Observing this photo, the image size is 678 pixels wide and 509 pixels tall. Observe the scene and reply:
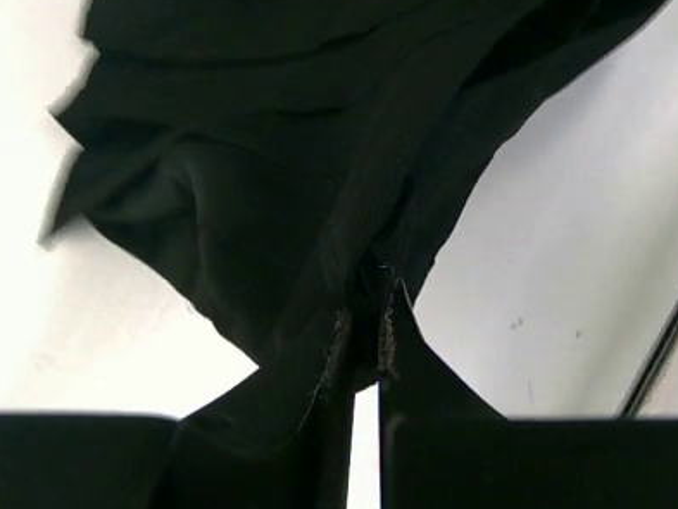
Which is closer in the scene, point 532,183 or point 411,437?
point 411,437

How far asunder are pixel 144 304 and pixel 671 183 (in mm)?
354

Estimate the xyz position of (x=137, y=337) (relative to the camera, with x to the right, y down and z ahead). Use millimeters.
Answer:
(-129, 53, 451)

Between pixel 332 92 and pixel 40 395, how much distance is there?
0.269m

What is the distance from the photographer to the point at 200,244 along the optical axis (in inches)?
16.42

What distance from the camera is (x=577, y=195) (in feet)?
1.416

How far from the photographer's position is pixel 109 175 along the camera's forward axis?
0.445m

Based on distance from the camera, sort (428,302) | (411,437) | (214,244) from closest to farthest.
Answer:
(411,437) < (214,244) < (428,302)

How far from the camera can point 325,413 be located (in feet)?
0.276

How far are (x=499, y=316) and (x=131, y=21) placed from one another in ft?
1.010

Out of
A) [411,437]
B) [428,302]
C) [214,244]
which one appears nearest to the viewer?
[411,437]

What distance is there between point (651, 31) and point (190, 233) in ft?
1.085

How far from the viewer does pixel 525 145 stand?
0.435 metres

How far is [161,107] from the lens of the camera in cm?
43.7

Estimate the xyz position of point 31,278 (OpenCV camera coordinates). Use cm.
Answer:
(-19.8, 1.5, 45.8)

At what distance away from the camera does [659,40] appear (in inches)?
16.96

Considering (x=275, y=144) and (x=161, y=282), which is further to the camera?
(x=161, y=282)

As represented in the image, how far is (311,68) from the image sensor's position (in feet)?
1.361

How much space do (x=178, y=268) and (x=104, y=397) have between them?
9.7 cm

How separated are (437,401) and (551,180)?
378mm

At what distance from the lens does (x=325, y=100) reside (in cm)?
40.6

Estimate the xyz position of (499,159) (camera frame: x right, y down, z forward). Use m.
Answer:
(0.106, -0.062, 0.436)
